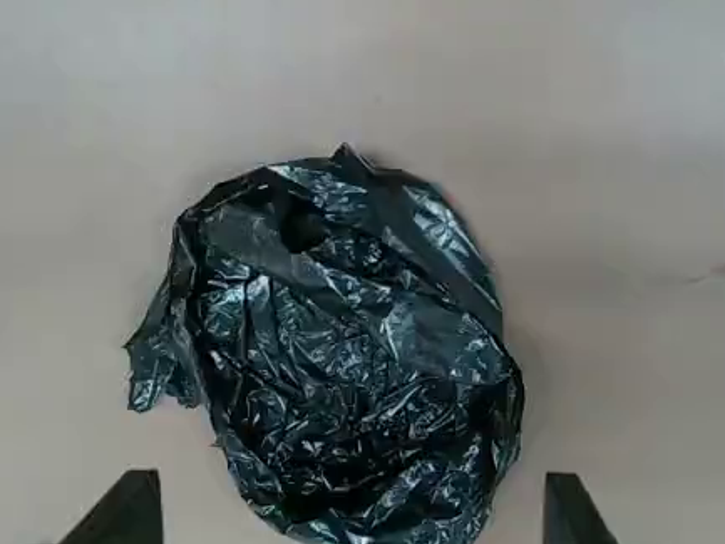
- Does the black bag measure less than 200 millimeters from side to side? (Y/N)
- N
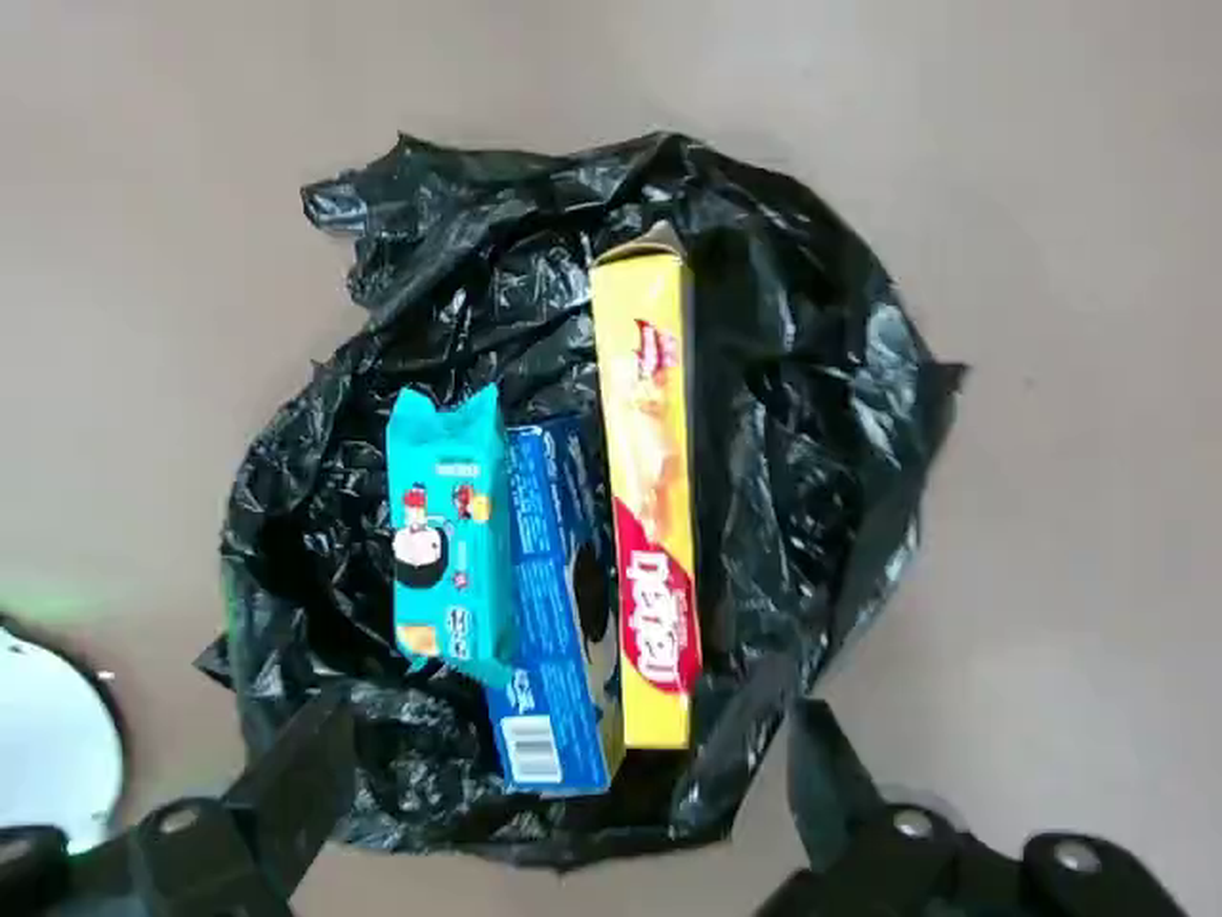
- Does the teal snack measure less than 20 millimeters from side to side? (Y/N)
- N
